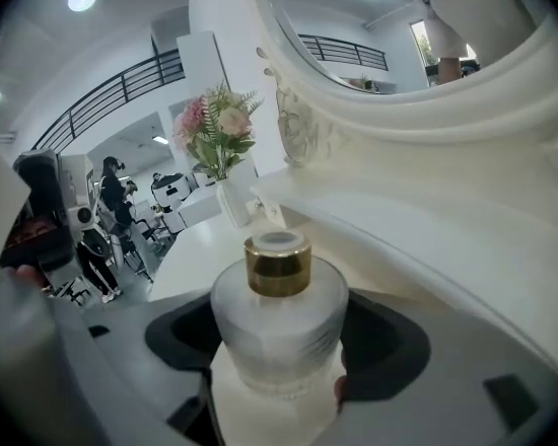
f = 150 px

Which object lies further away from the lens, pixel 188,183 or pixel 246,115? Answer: pixel 188,183
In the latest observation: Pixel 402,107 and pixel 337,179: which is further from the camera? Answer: pixel 337,179
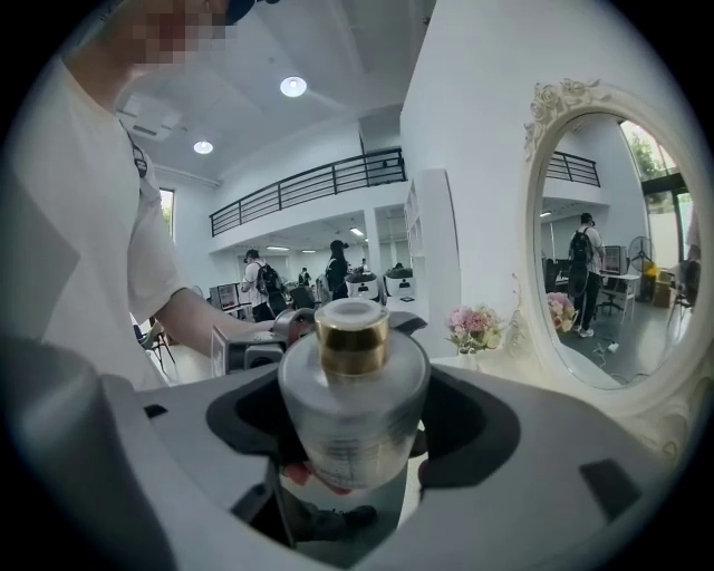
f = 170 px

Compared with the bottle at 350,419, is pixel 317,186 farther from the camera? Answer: Yes
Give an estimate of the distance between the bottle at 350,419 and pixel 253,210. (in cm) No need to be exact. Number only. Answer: 518
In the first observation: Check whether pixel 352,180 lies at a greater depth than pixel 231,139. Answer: No
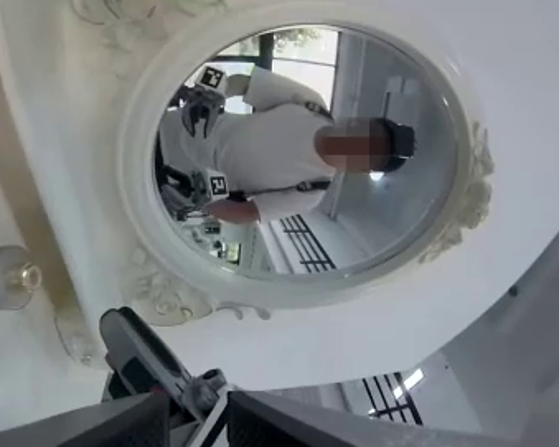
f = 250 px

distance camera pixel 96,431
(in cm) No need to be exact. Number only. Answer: 4
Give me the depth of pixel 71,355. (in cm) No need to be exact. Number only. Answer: 29
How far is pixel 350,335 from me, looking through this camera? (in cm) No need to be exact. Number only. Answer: 72
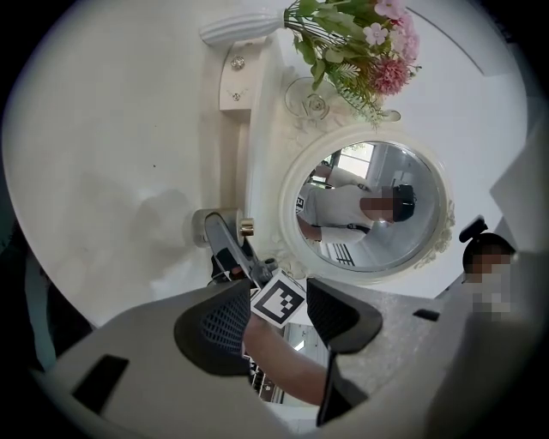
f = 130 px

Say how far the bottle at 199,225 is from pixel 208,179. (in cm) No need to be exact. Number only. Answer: 9
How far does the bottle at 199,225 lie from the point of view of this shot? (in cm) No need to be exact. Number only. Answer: 23
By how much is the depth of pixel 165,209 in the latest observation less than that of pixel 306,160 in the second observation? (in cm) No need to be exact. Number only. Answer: 328
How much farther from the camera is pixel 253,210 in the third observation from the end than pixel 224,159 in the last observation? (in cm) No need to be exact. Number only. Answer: 364
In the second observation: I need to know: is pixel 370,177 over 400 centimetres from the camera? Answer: No
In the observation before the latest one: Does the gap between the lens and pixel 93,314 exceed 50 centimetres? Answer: No
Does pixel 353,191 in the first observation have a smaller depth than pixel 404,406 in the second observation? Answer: No
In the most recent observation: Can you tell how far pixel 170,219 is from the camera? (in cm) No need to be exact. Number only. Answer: 17
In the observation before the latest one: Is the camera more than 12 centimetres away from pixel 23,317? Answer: Yes
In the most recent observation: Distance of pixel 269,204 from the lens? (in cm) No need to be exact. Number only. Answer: 36
